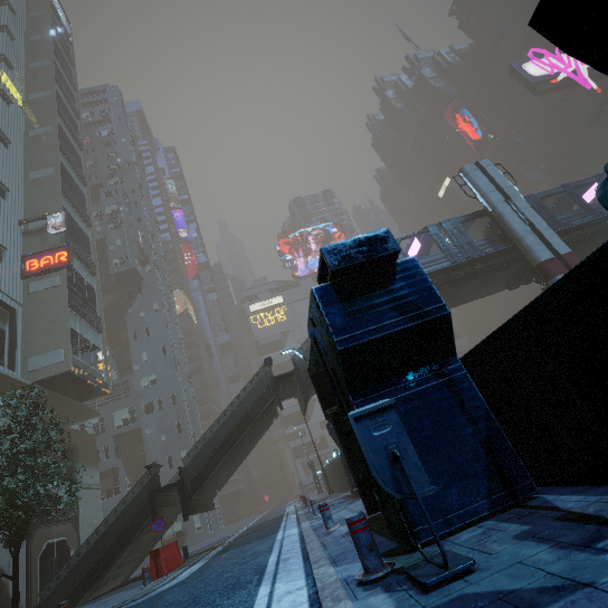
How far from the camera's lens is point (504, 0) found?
63075mm

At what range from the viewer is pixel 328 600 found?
371 centimetres

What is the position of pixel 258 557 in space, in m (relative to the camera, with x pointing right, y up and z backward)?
(-1.14, -6.20, -8.86)

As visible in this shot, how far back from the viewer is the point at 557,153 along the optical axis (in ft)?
216

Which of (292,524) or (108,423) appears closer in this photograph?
(292,524)

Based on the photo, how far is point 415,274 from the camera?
5488mm

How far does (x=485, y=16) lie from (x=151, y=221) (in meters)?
72.1

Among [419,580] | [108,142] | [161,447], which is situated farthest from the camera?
[108,142]

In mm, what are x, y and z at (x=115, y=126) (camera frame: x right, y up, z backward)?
(-32371, 30329, -58823)

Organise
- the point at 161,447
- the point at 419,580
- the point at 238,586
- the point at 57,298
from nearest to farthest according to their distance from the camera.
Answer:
1. the point at 419,580
2. the point at 238,586
3. the point at 57,298
4. the point at 161,447

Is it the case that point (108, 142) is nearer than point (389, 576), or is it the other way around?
point (389, 576)

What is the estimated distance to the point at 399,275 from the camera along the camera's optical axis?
5471 mm

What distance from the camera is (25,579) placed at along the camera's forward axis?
1741 cm

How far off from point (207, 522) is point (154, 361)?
17.4 meters

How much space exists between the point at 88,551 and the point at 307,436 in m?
67.4

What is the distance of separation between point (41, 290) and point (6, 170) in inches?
440

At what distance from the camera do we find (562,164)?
2536 inches

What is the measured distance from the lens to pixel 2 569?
53.2ft

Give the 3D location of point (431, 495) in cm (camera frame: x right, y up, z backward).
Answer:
(156, -236, -457)

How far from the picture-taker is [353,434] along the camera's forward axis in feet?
12.0

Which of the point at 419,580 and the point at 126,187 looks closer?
the point at 419,580

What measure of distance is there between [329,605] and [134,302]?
45618 mm

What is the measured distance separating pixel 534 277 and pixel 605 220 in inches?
260
